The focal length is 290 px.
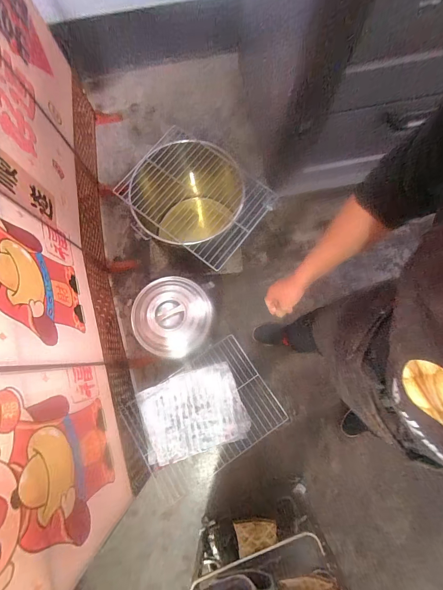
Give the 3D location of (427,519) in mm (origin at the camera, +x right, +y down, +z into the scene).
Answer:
(907, 985, 1297)

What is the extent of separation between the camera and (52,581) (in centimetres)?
72.0

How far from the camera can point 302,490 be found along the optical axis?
50.96 inches

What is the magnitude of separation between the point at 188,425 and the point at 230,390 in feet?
0.68

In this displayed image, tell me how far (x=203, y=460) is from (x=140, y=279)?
93.1cm

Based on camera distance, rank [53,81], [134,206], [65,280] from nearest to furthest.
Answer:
[65,280] → [134,206] → [53,81]

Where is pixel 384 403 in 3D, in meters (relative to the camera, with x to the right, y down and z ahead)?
(0.253, 0.168, 0.455)

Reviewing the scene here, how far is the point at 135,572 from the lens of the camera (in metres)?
1.32

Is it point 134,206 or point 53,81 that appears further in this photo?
point 53,81

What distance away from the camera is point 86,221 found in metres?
1.40

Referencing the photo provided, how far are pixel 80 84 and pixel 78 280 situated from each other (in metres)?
1.14

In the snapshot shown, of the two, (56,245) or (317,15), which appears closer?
(317,15)

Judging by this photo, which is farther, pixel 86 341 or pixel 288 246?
pixel 288 246

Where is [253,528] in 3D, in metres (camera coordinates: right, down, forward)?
(0.124, 0.909, 1.149)

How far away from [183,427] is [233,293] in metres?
0.69

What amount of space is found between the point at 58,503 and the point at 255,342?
98.4 centimetres

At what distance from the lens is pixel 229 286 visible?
5.045ft

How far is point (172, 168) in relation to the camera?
1169 millimetres

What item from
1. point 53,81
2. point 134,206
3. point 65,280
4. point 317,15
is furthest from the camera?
point 53,81

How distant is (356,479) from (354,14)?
168.7 cm

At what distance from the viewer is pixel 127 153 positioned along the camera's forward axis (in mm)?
1740

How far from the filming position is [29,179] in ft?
3.14

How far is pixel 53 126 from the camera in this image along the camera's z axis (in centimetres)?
118.1
